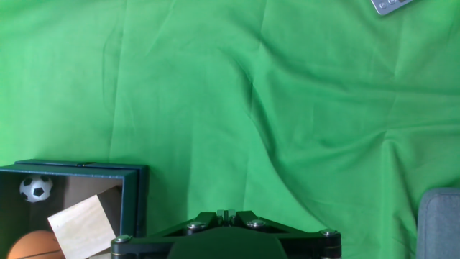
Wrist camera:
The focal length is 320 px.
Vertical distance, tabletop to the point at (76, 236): 6.5 cm
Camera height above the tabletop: 42.2 cm
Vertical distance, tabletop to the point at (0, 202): 6.1 cm
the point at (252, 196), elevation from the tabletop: 0.0 cm
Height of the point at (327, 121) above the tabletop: 0.0 cm
